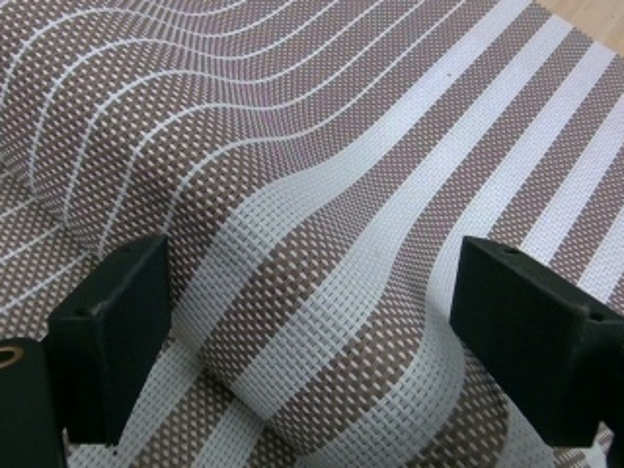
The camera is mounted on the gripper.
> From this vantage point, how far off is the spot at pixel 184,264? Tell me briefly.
Around 94 millimetres.
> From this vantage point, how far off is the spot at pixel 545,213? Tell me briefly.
Around 171 millimetres.
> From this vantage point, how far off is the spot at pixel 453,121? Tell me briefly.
Around 177 millimetres.
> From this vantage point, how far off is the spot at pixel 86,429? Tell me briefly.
Around 65 millimetres.
